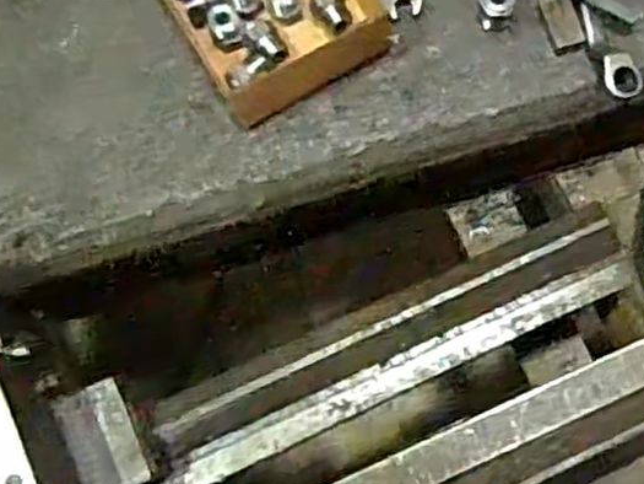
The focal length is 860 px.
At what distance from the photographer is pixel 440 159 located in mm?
572

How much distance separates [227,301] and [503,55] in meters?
0.24

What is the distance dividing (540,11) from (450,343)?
0.751 feet

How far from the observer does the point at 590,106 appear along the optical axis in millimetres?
560

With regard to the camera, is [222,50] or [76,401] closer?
[76,401]

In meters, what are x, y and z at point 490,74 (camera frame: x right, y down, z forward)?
(0.114, -0.114, 0.570)

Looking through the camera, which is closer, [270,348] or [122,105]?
[270,348]

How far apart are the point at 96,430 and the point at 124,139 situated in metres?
0.19

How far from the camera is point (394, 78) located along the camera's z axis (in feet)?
1.89

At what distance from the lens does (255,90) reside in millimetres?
557

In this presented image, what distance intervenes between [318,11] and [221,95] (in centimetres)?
8.5

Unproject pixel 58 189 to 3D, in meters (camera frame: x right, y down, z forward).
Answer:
(-0.169, -0.034, 0.587)

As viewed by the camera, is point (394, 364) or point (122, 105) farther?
point (122, 105)

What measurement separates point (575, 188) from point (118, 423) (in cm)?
38.1

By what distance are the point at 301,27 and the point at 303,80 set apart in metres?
0.05

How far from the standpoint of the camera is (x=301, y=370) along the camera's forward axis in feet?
1.69

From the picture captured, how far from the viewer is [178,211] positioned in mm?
565

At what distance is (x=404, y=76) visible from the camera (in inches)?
22.66

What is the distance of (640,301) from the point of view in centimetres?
53.2

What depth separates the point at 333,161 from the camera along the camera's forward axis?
0.57 meters

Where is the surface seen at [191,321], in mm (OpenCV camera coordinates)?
(-78, 48, 544)
